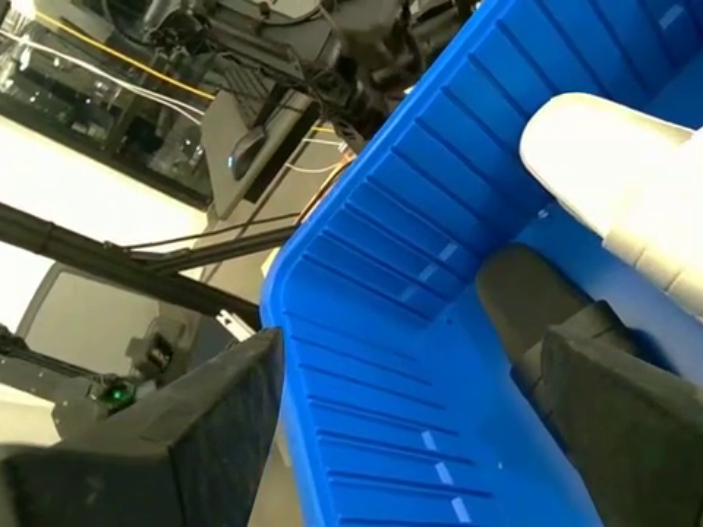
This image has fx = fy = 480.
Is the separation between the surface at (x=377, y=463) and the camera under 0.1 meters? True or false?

false

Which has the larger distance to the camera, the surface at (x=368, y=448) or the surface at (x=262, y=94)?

the surface at (x=262, y=94)

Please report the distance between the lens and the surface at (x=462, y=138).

about 0.41 meters

